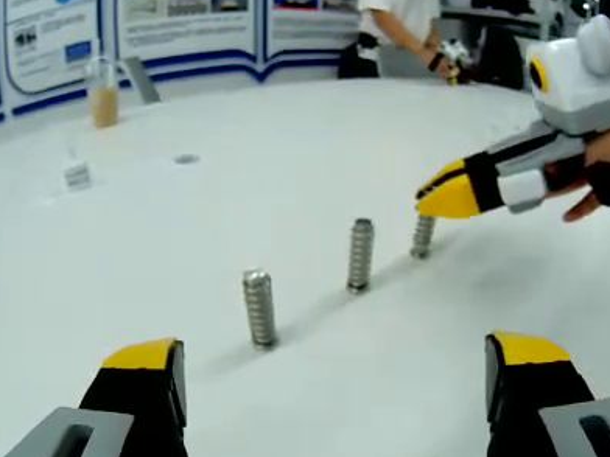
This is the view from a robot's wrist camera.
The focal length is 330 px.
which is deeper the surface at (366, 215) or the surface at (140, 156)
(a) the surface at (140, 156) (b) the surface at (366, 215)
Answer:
a
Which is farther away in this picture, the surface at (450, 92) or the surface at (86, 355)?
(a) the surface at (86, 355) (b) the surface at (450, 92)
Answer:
b
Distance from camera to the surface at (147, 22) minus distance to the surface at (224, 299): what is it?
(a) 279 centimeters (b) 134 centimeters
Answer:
b
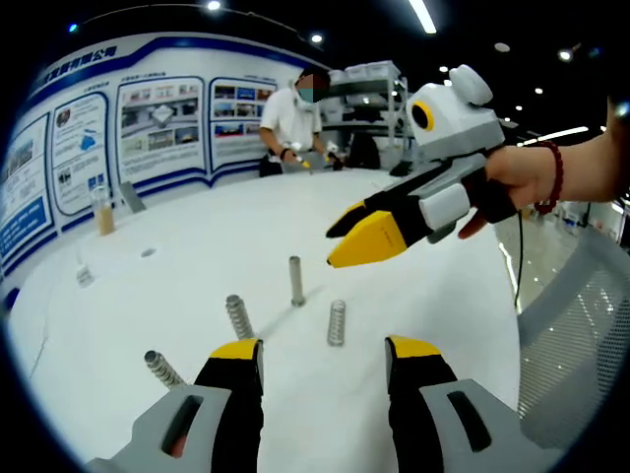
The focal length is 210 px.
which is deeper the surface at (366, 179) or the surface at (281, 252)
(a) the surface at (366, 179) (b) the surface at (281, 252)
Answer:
a
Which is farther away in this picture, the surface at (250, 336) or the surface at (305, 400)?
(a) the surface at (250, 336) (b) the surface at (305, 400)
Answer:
a
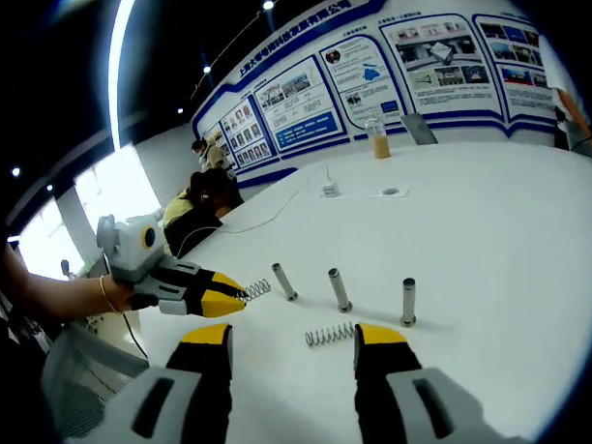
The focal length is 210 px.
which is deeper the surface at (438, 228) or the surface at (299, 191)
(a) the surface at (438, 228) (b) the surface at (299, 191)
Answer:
b
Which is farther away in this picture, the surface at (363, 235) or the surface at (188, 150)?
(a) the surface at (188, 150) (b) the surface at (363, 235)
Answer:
a
